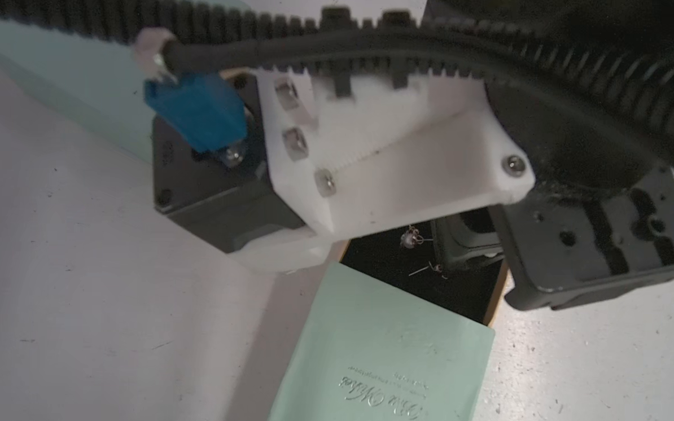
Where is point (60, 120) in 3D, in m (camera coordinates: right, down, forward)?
(-0.148, -0.043, 0.228)

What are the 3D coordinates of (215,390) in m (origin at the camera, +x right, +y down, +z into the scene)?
(-0.060, 0.085, 0.186)

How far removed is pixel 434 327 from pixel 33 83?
22.8 centimetres

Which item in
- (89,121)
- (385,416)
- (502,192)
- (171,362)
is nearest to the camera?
(502,192)

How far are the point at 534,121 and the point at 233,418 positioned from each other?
17.8cm

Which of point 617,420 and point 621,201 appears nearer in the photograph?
point 621,201

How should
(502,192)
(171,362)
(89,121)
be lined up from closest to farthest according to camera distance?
(502,192)
(171,362)
(89,121)

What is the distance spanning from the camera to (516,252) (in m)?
0.09

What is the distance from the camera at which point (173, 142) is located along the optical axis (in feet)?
0.33

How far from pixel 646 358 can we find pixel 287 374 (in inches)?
8.85

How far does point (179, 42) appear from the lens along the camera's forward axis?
73 mm

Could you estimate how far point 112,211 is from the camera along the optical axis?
0.699 ft

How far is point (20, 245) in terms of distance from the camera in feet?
0.67

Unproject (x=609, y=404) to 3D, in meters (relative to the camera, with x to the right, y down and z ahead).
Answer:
(0.164, 0.109, 0.202)

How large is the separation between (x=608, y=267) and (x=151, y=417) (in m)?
0.20

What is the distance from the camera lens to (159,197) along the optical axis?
96 millimetres

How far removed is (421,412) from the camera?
0.528 ft

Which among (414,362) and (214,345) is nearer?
(414,362)

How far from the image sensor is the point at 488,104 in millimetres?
99

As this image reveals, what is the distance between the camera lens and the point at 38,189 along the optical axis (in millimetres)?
214

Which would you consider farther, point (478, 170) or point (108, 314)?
point (108, 314)

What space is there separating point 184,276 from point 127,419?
6.9 cm

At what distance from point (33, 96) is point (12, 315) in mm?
109
